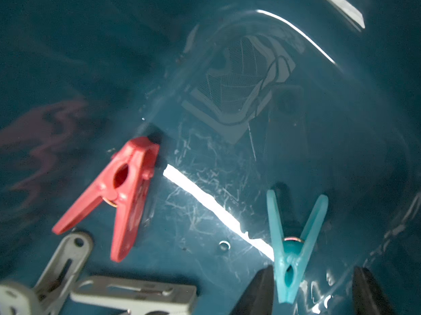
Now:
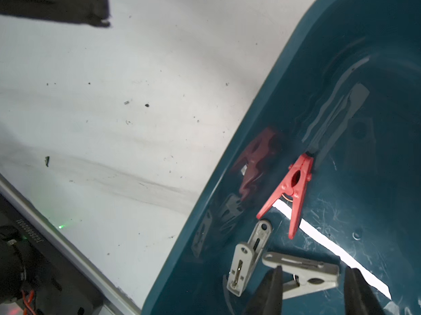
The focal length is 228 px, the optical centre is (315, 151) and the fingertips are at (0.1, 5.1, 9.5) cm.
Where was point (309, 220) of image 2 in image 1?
[155, 230]
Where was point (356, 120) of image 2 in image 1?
[224, 95]
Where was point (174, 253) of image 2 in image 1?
out of view
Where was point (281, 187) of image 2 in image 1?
[99, 186]
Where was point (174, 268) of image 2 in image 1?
out of view
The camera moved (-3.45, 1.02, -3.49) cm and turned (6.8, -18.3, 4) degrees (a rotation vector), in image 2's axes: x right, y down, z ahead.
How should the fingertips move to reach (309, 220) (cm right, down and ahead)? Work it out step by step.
Same point in image 1: (155, 230)
Lens distortion: small
With the camera's turn undone = (155, 230) rotated by (-6.8, 18.3, -4) degrees = (247, 255)
Shift in x = 247 - 309 = -62 px
Pixels from centre = 247 - 315 = -68 px
Depth = (focal length × move right - pixels from centre × move ahead) / shift = (228 × (-3.45) - (-68) × (-3.49)) / (-62) = (-786.6 - 237.32) / (-62) = -1023.92 / (-62) = 16.5 cm
Right of the camera ≈ -0.5 cm
Down from the camera ≈ 4.7 cm
From the fingertips = (right, down, depth) - fingertips = (-0.5, 4.7, 16.5) - (0.1, 5.1, 9.5) = (-0.6, -0.4, 7.0) cm
Between the fingers? no
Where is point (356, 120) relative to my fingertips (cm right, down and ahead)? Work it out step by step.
Same point in image 1: (224, 95)
Lens distortion: small
With the camera's turn undone = (224, 95) rotated by (-6.8, 18.3, -4) degrees = (300, 130)
Shift in x = 300 - 356 = -56 px
Pixels from centre = 300 - 315 = -15 px
Depth = (focal length × move right - pixels from centre × move ahead) / shift = (228 × (-3.45) - (-15) × (-3.49)) / (-56) = (-786.6 - 52.35) / (-56) = -838.95 / (-56) = 15.0 cm
Right of the camera = (x - centre x) × depth / focal length = (356 - 315) × 15.0 / 228 = 2.7 cm
Down from the camera = (y - centre y) × depth / focal length = (120 - 151) × 15.0 / 228 = -2.0 cm
From the fingertips = (right, down, depth) - fingertips = (2.7, -2.0, 15.0) - (0.1, 5.1, 9.5) = (2.6, -7.1, 5.5) cm
Between the fingers? no
